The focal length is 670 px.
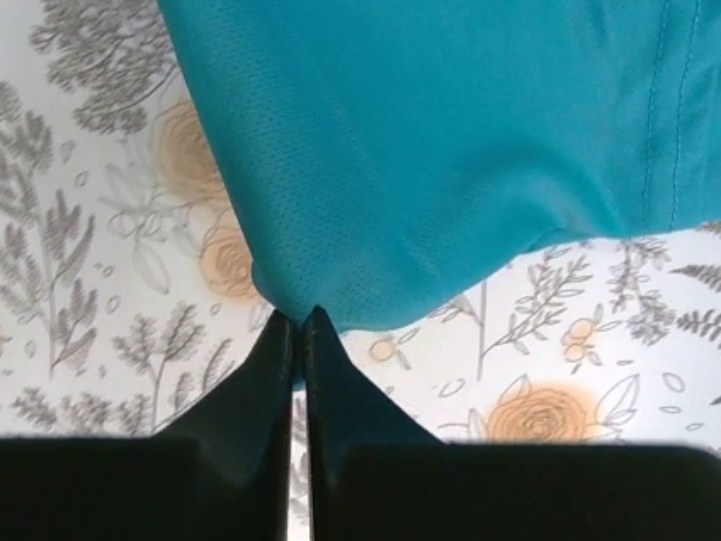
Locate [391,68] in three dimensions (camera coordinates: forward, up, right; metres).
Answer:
(0.206, 0.063, 0.010)

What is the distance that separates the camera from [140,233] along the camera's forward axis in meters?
0.227

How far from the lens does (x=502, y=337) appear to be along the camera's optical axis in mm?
262

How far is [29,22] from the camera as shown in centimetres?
19.3

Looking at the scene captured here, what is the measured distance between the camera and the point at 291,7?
0.186 meters

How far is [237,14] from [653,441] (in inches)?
9.57

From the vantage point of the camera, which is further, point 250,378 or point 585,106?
point 585,106

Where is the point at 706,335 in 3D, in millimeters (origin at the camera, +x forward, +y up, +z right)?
(273, -25, 135)

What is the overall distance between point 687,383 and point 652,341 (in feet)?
0.091

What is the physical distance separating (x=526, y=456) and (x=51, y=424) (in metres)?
0.261

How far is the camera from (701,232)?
253 mm

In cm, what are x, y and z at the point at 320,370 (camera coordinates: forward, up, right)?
(10.5, -1.5, -0.6)

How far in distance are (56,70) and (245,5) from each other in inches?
3.02

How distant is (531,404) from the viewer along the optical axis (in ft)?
0.909

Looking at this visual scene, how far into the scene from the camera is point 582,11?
0.691 feet

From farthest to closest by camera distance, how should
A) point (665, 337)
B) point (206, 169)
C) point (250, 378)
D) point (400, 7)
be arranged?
point (665, 337)
point (206, 169)
point (400, 7)
point (250, 378)

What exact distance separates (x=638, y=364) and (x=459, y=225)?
0.355ft

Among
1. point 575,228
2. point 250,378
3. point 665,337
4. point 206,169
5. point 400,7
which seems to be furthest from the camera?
point 665,337

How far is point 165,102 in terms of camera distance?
0.686ft

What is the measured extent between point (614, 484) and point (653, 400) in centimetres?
27.5

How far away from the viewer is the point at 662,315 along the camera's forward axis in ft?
0.875

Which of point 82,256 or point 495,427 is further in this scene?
point 495,427

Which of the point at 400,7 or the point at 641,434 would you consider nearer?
the point at 400,7
